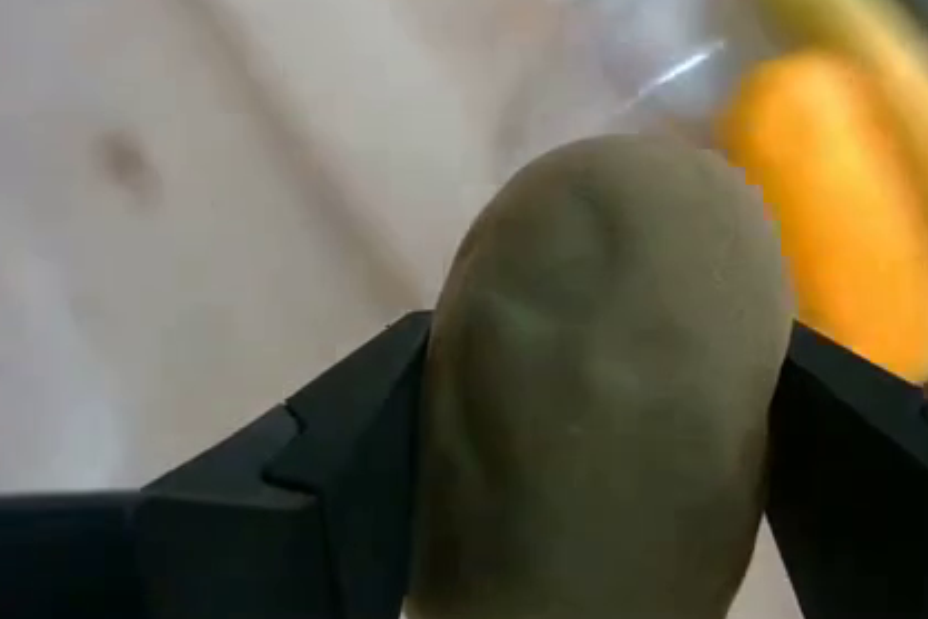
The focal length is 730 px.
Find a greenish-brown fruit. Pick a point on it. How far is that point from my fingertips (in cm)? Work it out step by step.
Where the fingertips would meet: pixel (598, 345), depth: about 10.9 cm
Greenish-brown fruit: pixel (613, 315), depth: about 7.9 cm
Ahead = object depth - fingertip depth = 7.9 - 10.9 = -3.0 cm
Right of the fingertips: about -0.1 cm
Down from the fingertips: about -0.8 cm
Total distance = sqrt(ahead^2 + right^2 + down^2) = sqrt((-3.0)^2 + (-0.1)^2 + (-0.8)^2) = 3.1 cm
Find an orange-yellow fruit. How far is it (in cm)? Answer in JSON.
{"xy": [811, 143], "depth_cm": 21.8}
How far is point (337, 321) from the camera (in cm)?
21.4
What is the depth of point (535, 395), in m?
0.08
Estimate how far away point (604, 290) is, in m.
0.08
